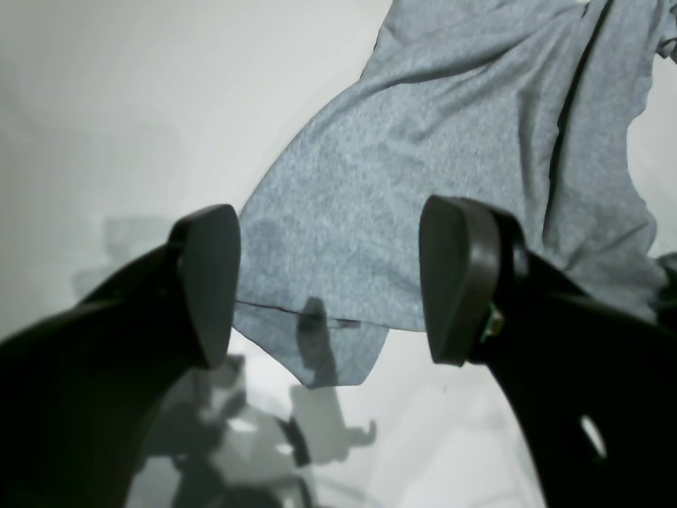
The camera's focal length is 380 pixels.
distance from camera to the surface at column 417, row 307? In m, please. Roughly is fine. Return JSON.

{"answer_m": 0.31}

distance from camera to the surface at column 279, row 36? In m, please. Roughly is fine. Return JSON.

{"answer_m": 0.33}

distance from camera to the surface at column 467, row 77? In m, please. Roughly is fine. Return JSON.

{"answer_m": 0.37}

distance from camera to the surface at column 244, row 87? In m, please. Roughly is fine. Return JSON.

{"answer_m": 0.31}

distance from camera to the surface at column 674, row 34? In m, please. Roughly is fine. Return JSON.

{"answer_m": 0.45}

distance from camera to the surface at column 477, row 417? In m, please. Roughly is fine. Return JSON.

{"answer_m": 0.30}

